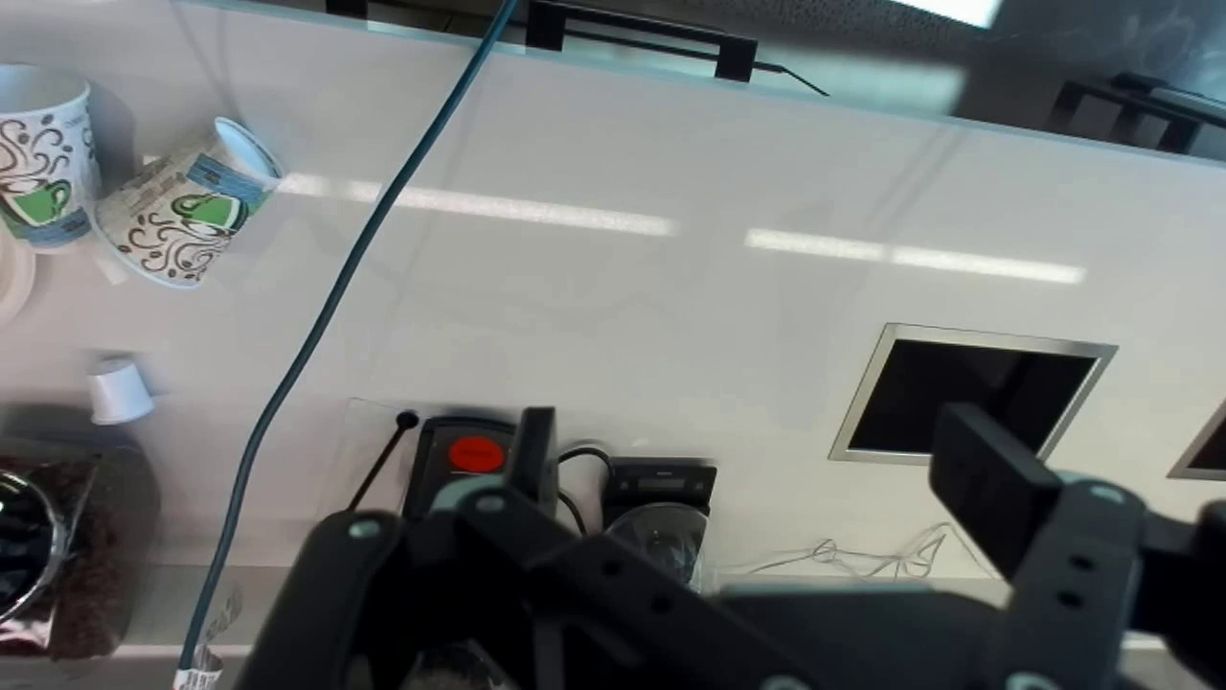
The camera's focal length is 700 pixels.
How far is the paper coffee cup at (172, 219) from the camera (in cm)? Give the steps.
Actual span ≈ 13.0 cm
Edge pixels: (127, 265), (254, 138)
Span in pixels = sqrt((254 - 127)^2 + (265 - 138)^2) = 180 px
Depth = focal length * actual span / span in pixels = 700 * 13.0 / 180 = 50.6 cm
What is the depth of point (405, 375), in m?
0.70
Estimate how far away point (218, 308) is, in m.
0.64
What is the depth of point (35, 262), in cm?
59.2
